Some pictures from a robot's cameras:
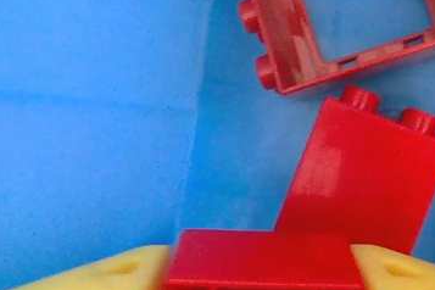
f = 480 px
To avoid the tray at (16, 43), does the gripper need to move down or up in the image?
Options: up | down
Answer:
down
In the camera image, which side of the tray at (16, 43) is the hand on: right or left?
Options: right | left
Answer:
right
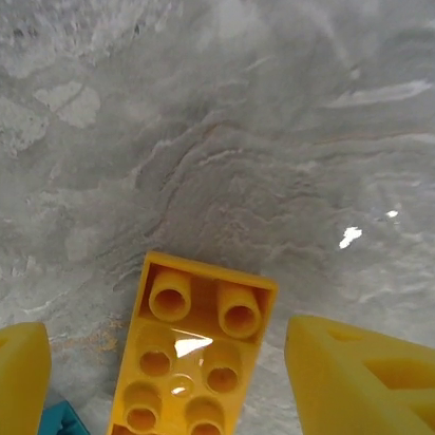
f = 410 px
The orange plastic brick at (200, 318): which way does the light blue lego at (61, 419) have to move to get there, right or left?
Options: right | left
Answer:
right
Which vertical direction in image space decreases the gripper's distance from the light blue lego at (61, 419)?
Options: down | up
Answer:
down
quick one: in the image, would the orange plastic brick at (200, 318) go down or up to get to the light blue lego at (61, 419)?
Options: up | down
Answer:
down
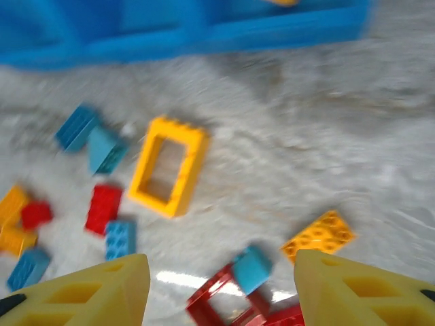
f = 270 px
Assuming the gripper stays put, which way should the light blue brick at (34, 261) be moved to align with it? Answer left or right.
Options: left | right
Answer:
right
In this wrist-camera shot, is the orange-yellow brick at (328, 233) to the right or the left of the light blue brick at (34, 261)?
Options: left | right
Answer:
right
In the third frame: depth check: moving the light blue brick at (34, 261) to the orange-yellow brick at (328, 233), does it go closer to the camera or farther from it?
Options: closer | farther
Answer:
closer
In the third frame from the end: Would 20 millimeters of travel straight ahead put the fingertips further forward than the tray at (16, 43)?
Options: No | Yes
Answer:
Yes
